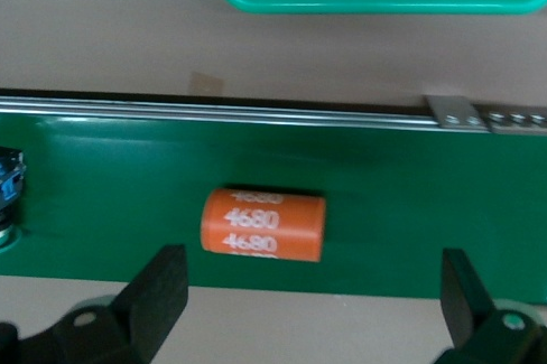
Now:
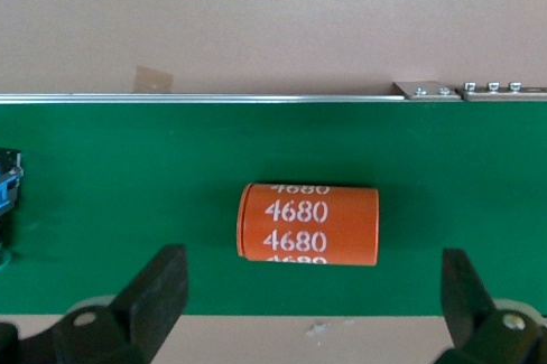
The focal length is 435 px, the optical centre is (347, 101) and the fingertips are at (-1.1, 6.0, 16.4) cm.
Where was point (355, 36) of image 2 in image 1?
[394, 53]
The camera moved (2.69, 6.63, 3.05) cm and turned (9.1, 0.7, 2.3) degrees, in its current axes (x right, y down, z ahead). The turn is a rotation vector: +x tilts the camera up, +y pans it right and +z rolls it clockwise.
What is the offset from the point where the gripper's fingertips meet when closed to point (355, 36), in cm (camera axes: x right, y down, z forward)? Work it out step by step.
Same point in image 1: (394, 53)
Lens distortion: small
Without the rotation = (394, 53) rotated by (-9.1, -0.7, -2.3) degrees = (388, 121)
Disparity in y = 121 - 36 = 85 px
Pixels from centre = 121 - 101 = 20 px
Depth = (focal length * move down - pixels from centre * move ahead) / disparity = (435 * 6.63 - 20 * 3.05) / 85 = (2884.05 - 61) / 85 = 2823.05 / 85 = 33.2 cm
Right of the camera = (x - centre x) * depth / focal length = (355 - 347) * 33.2 / 435 = 0.6 cm
Down from the camera = (y - centre y) * depth / focal length = (36 - 101) * 33.2 / 435 = -5.0 cm
Offset = (right, down, depth) - fingertips = (0.6, -5.0, 33.2) - (-1.1, 6.0, 16.4) = (1.7, -11.0, 16.8) cm
Between the fingers? no
